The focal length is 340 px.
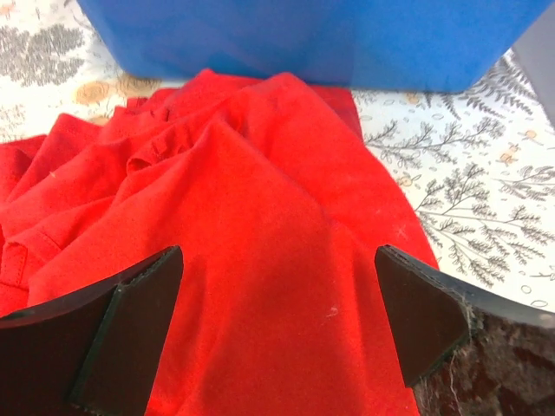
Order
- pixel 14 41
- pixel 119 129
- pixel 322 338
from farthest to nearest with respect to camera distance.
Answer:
pixel 14 41 → pixel 119 129 → pixel 322 338

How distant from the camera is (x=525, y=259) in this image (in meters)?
0.243

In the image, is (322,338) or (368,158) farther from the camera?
(368,158)

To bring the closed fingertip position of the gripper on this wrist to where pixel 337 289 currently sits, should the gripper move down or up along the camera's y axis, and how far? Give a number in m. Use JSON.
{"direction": "down", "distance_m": 0.026}

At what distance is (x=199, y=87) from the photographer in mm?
272

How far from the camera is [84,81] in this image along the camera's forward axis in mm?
307

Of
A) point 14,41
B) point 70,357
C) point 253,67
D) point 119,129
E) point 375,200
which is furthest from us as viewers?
point 14,41

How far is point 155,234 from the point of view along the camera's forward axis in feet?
0.632

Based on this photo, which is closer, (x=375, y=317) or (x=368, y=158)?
(x=375, y=317)

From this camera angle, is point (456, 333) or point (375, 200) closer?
point (456, 333)

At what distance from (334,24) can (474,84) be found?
0.153m

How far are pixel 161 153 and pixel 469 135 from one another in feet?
0.848

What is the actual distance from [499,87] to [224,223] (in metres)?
0.306

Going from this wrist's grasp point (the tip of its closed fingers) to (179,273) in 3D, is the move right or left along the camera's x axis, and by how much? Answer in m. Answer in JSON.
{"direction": "left", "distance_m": 0.043}

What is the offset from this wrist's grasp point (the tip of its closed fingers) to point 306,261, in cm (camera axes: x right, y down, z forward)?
(1.6, 1.0, 4.7)

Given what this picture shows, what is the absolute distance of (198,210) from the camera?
20.2cm

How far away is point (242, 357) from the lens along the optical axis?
0.589ft

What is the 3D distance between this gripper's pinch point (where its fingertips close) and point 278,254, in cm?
4.6

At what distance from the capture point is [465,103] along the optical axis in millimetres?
316

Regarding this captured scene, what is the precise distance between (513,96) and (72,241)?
38.8 centimetres

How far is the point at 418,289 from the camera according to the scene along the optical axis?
0.106m

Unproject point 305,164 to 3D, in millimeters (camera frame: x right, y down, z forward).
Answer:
(17, -33, 233)

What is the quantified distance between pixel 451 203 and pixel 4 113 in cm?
37.6

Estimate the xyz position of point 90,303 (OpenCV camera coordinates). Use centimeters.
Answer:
(-4.9, 2.4, 8.6)

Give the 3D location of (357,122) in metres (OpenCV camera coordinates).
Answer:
(0.064, -0.075, 0.283)

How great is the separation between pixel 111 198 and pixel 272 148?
110 millimetres

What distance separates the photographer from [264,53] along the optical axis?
10.66 inches
